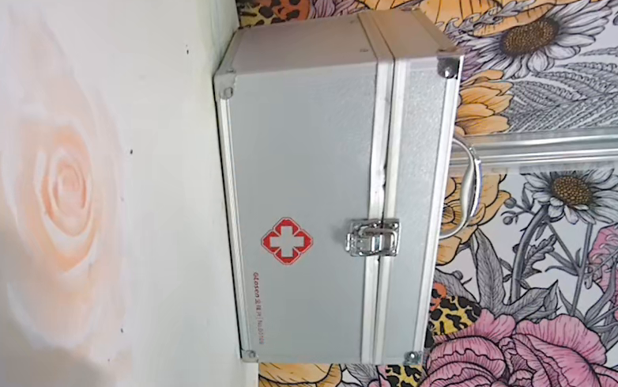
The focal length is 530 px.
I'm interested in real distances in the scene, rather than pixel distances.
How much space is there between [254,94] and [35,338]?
0.961 feet

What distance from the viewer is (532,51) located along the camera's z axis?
677 mm

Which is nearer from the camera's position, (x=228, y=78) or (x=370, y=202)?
(x=228, y=78)

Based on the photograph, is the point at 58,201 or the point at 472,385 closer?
the point at 58,201

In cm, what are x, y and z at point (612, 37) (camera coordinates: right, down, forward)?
(30.0, -14.2, 66.6)

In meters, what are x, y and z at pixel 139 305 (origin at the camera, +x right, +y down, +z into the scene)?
(-0.065, 0.039, 0.190)

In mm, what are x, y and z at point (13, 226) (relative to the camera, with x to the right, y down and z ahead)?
(-64, 6, 105)

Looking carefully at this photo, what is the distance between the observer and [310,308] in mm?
462

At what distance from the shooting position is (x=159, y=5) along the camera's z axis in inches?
9.68

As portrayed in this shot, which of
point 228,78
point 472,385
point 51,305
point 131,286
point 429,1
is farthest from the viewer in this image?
point 472,385

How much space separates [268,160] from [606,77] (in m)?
0.494

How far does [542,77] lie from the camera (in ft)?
2.369

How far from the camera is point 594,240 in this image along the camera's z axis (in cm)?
80.9

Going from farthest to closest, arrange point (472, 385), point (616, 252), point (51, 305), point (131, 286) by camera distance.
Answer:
point (616, 252) → point (472, 385) → point (131, 286) → point (51, 305)

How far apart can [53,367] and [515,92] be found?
710 mm

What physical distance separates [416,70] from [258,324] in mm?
228

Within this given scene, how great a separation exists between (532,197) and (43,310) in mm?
804

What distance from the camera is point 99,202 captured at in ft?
0.518

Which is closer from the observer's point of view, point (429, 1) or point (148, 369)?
point (148, 369)

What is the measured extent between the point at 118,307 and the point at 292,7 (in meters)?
0.466

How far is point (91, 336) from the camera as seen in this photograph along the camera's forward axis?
143 mm

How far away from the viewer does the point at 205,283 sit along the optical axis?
324 mm

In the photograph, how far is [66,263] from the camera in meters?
0.130
